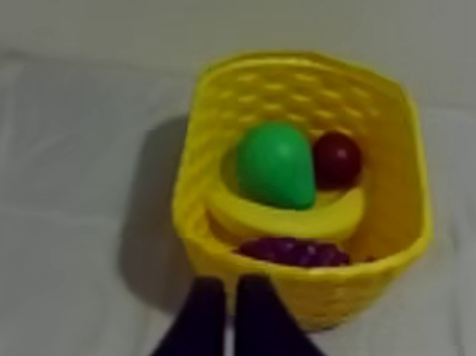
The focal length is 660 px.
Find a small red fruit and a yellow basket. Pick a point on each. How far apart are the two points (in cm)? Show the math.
Small red fruit: at (338, 161), depth ~ 59.8 cm
Yellow basket: at (299, 88), depth ~ 61.4 cm
Offset in the image plane ~ 7.6 cm
Depth offset = 61.4 - 59.8 = 1.6 cm
Straight-line distance = sqrt(offset in the image plane**2 + depth offset**2) = sqrt(7.6**2 + 1.6**2) = 7.8 cm
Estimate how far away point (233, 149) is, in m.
0.616
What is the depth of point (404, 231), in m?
0.484
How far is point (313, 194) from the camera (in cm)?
58.1
